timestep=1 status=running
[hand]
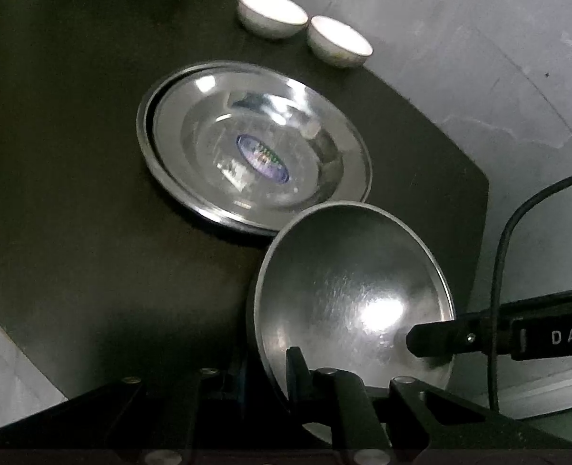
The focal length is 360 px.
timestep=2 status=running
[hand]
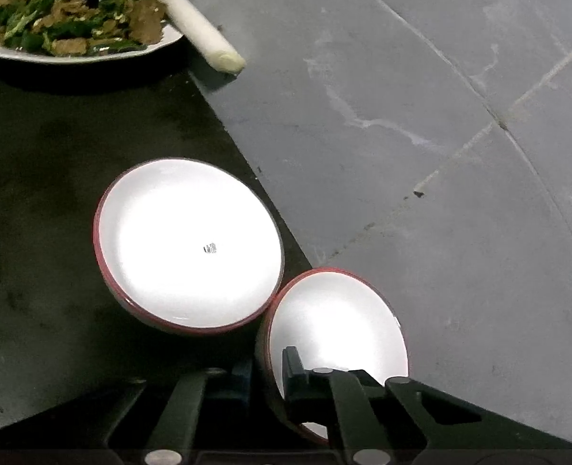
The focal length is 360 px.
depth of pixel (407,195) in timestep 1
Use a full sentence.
By my estimate, pixel (407,195) in timestep 1 is 0.330 meters from the camera.
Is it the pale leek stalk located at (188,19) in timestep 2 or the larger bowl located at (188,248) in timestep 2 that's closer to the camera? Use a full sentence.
Between the pale leek stalk located at (188,19) in timestep 2 and the larger bowl located at (188,248) in timestep 2, the one that comes first in depth is the larger bowl.
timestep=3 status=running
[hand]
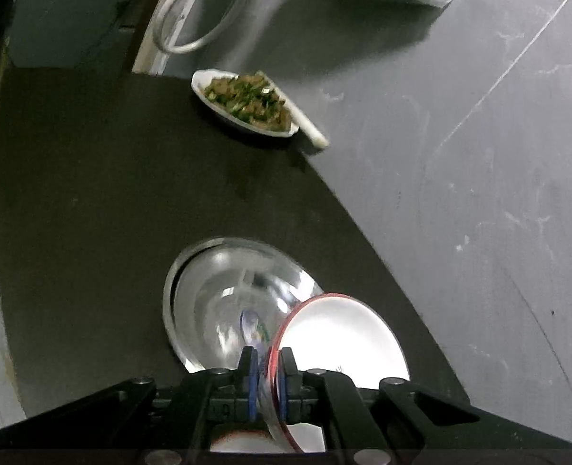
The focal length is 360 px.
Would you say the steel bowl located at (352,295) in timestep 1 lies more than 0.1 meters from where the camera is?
yes
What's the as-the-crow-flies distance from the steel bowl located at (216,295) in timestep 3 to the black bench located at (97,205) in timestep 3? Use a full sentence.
The actual distance between the steel bowl located at (216,295) in timestep 3 and the black bench located at (97,205) in timestep 3 is close to 0.148 meters.
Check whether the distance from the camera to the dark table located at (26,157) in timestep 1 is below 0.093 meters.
no
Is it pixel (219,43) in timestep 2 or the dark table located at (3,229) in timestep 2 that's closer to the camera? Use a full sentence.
Between pixel (219,43) in timestep 2 and the dark table located at (3,229) in timestep 2, the one more in the foreground is the dark table located at (3,229) in timestep 2.
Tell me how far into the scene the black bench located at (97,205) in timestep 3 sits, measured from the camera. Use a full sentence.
By my estimate, the black bench located at (97,205) in timestep 3 is 0.314 meters from the camera.
